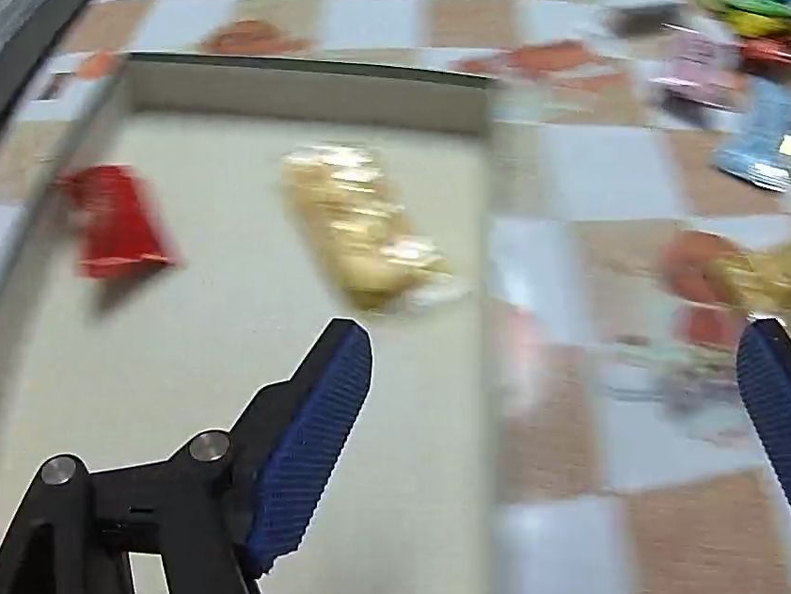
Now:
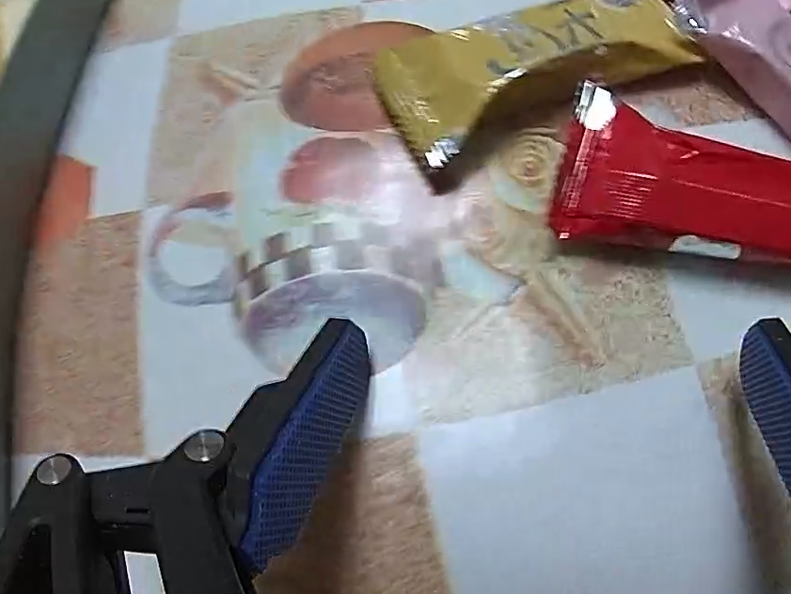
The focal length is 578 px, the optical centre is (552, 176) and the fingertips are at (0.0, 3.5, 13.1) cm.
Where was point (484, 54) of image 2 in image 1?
[781, 268]
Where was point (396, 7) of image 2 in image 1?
[711, 223]
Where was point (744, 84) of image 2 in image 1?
out of view
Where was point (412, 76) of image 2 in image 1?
[746, 277]
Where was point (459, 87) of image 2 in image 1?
[775, 287]
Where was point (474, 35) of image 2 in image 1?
[772, 255]
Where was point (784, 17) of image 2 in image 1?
out of view
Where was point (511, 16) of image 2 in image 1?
[785, 244]
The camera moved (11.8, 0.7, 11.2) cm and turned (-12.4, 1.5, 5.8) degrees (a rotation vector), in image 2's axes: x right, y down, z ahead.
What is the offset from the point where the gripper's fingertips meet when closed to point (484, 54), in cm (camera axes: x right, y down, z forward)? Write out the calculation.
Same point in image 1: (781, 268)
Lens distortion: too large to triangulate
Depth ≈ 14.2 cm
Right of the camera = (x - centre x) * depth / focal length = (484 - 552) * 14.2 / 578 = -1.7 cm
Down from the camera = (y - centre y) * depth / focal length = (54 - 176) * 14.2 / 578 = -3.0 cm
Offset = (right, down, depth) - fingertips = (-1.7, -3.0, 14.2) - (0.0, 3.5, 13.1) = (-1.7, -6.5, 1.1) cm
Is that point where the fingertips would close? no
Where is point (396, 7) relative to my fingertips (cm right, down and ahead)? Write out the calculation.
Same point in image 1: (711, 223)
Lens distortion: small
Corrected for the turn = (711, 223) rotated by (12.4, -1.5, -5.8) degrees = (694, 82)
Disparity in x = 694 - 396 = 298 px
Pixels from centre = 694 - 552 = 142 px
Depth = (focal length * move right - pixels from centre * move ahead) / disparity = (578 * 11.8 - 142 * 11.2) / 298 = (6820.4 - 1590.4) / 298 = 5230 / 298 = 17.6 cm
Right of the camera ≈ -5.0 cm
Down from the camera ≈ -5.5 cm
Offset = (right, down, depth) - fingertips = (-5.0, -5.5, 17.6) - (0.0, 3.5, 13.1) = (-5.0, -9.0, 4.5) cm
Is that point where the fingertips would close? no
